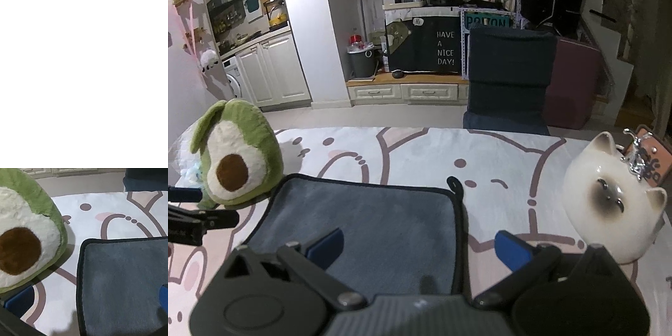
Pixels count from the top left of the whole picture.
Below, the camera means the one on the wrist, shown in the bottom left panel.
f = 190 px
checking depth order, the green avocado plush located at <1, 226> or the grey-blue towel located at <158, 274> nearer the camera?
the green avocado plush
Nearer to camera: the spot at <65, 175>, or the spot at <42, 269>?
the spot at <42, 269>
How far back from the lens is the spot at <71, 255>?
0.328 m
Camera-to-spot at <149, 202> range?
0.413 m
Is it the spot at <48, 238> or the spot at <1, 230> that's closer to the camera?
the spot at <1, 230>
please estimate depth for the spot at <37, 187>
0.264 m
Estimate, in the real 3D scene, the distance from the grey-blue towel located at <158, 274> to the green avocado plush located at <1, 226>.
0.242 m
